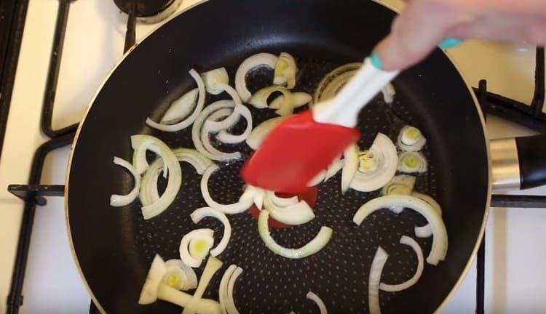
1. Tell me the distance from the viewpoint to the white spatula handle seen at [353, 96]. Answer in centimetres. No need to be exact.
51 centimetres
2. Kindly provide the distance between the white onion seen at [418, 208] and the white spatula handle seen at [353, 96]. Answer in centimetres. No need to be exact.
17 centimetres
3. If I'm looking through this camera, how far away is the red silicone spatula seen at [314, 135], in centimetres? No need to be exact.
55 centimetres
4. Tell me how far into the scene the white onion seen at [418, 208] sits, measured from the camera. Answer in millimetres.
647 millimetres
